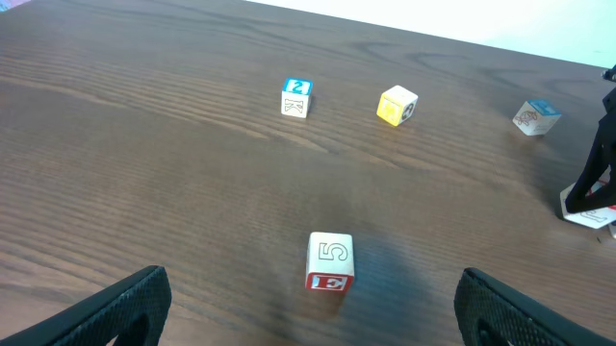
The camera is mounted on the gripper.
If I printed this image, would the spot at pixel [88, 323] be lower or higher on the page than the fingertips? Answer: lower
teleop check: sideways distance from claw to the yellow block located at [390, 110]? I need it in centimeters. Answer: right: 9.0 cm
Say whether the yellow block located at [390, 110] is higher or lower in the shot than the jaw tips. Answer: higher
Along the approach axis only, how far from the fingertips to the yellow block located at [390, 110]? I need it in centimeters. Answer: about 27.5 cm
